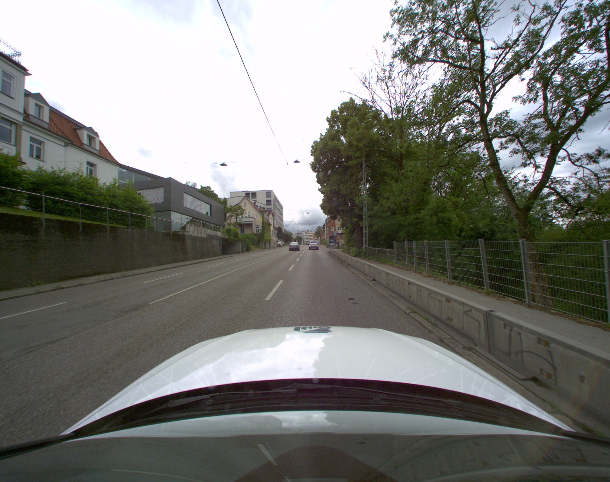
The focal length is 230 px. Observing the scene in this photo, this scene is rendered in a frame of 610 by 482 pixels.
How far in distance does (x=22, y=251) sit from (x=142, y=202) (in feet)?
37.9

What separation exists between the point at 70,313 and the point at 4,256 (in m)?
7.11

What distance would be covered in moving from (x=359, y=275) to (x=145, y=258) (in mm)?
15122

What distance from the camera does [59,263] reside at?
34.9ft

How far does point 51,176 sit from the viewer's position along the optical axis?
13.9 meters

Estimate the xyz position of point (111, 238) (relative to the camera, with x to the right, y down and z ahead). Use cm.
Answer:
(-1182, -7, 1362)

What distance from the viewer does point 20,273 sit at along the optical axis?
9.19 metres

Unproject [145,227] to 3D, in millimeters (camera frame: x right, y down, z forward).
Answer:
(-11887, -832, 16565)

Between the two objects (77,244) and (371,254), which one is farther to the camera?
(371,254)

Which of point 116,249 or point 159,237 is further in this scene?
point 159,237

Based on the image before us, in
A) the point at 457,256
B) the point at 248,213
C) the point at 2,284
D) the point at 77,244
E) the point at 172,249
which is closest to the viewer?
the point at 2,284

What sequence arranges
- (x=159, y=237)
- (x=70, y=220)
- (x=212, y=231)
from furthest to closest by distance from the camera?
(x=212, y=231)
(x=159, y=237)
(x=70, y=220)

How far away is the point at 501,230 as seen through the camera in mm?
20352

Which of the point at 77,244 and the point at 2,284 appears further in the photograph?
the point at 77,244

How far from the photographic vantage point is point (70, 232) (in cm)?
1146

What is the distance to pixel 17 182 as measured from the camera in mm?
11157

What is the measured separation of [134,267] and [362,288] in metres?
15.3

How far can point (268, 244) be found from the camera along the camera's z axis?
2401 inches

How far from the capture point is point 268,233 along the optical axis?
60.3m

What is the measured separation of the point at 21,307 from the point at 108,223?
12597 mm

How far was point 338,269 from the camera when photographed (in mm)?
12398

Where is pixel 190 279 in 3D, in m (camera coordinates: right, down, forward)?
(-5.16, 1.70, 9.95)

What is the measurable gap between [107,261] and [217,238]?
18625 mm
